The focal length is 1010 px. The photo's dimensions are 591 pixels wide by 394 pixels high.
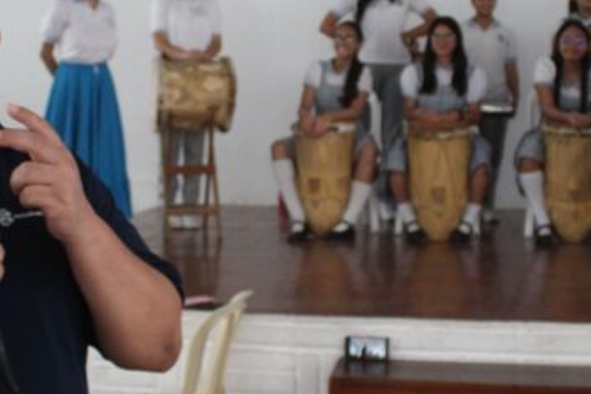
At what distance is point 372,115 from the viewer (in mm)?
7103

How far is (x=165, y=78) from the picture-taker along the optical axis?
530cm

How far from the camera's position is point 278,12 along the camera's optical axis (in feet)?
24.0

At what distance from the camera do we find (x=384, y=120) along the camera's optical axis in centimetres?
612

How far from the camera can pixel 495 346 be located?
3203mm

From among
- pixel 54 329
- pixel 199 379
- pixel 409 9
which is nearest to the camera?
pixel 54 329

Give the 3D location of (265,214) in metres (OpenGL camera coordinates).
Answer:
(-0.20, -0.11, -6.72)

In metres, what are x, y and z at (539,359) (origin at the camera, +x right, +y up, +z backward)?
(0.76, -0.50, -3.19)

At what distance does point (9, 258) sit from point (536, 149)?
4538mm

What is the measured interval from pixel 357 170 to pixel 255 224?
0.98 m

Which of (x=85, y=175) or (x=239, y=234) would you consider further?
(x=239, y=234)

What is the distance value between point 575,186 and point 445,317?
7.11 ft

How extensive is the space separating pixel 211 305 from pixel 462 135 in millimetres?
2205

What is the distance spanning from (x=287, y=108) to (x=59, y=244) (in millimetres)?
6362

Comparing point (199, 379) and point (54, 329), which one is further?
point (199, 379)

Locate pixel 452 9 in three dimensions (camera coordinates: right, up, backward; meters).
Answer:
(1.12, 1.34, -7.14)

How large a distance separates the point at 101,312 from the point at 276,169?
4.41 metres

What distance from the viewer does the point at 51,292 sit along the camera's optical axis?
1076 mm

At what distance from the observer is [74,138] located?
549cm

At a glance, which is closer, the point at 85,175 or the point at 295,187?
the point at 85,175

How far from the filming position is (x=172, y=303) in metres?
1.11

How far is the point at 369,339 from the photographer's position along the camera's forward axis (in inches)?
126

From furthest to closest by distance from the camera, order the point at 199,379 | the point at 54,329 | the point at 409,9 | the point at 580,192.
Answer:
the point at 409,9, the point at 580,192, the point at 199,379, the point at 54,329
